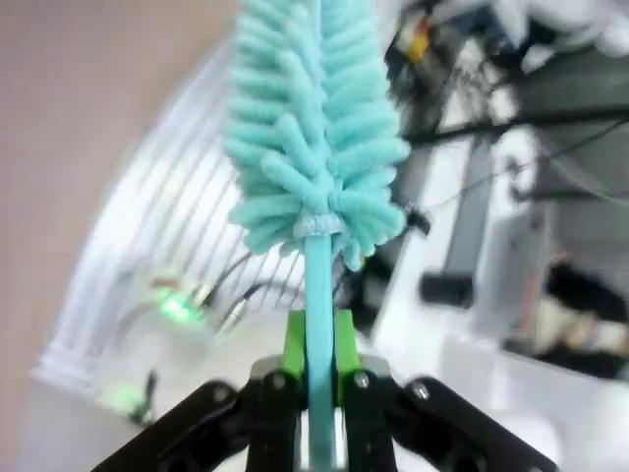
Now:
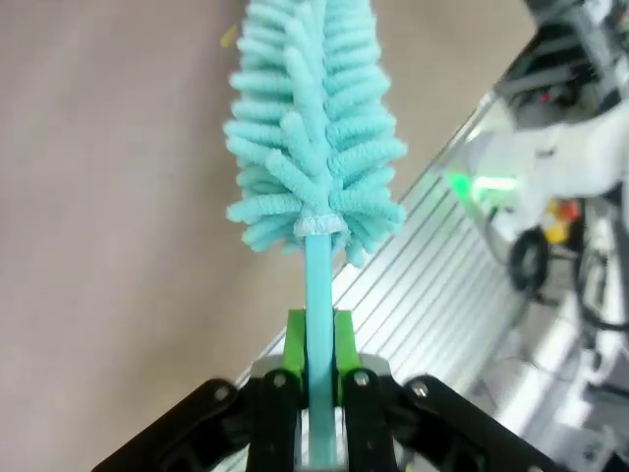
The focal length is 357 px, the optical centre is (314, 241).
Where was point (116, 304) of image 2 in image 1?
[75, 50]
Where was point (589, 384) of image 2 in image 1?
[513, 189]
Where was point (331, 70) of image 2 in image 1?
moved
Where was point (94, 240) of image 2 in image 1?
[61, 15]
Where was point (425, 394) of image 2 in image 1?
on the gripper
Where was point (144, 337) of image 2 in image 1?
[95, 69]
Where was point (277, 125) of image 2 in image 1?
moved
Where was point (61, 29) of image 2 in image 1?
out of view
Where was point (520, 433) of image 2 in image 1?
[455, 216]
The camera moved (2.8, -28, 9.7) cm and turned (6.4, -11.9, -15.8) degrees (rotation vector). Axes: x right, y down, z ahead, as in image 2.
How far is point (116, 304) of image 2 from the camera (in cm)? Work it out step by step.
Match in image 1: (75, 50)
Lens distortion: too large to triangulate
Estimated depth ≈ 25.8 cm
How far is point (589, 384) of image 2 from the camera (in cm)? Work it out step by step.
Match in image 1: (513, 189)
Lens distortion: too large to triangulate
Estimated depth ≈ 77.3 cm
